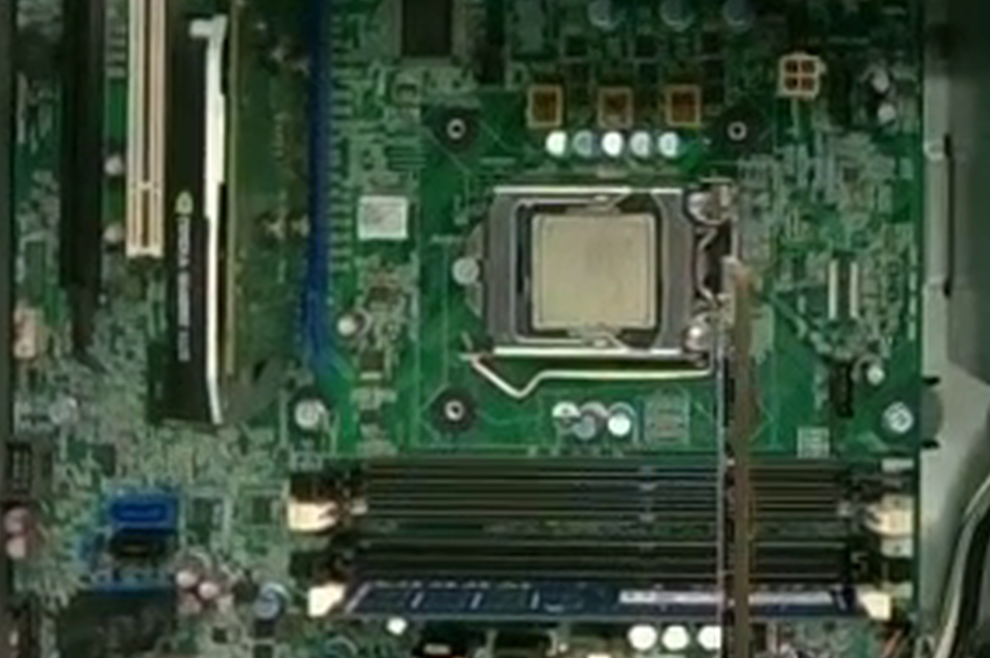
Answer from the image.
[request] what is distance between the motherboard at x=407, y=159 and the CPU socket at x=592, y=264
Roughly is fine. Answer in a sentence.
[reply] Taking depth into account, the motherboard at x=407, y=159 and the CPU socket at x=592, y=264 are 6cm apart.
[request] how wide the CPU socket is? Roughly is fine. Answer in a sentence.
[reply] The span of the CPU socket from edge to edge is 6cm.
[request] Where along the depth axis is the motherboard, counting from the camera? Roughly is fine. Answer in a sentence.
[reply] In camera coordinates, the motherboard has a depth of 37cm.
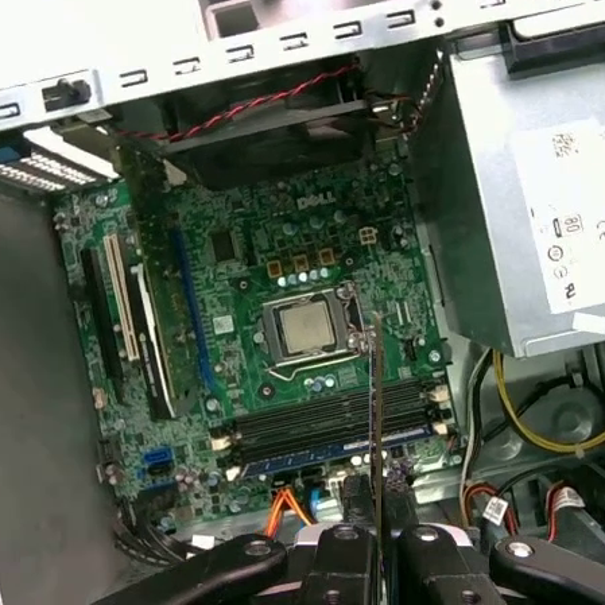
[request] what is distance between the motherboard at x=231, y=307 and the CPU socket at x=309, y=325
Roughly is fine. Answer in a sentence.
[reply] Taking depth into account, the motherboard at x=231, y=307 and the CPU socket at x=309, y=325 are 6cm apart.
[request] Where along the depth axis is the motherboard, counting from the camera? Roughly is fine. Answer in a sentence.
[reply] In camera coordinates, the motherboard has a depth of 37cm.
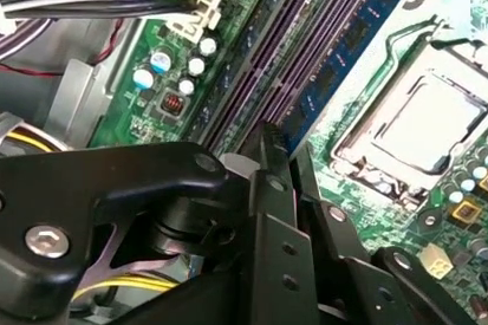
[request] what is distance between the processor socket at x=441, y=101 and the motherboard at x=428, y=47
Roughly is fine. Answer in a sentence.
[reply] Taking depth into account, the processor socket at x=441, y=101 and the motherboard at x=428, y=47 are 2cm apart.
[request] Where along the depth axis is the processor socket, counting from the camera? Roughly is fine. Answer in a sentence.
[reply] In camera coordinates, the processor socket has a depth of 19cm.
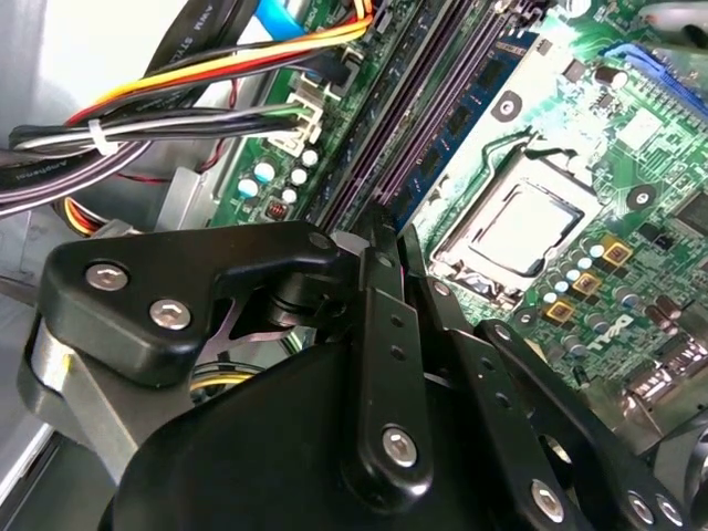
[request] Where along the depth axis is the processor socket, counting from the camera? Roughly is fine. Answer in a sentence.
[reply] In camera coordinates, the processor socket has a depth of 18cm.
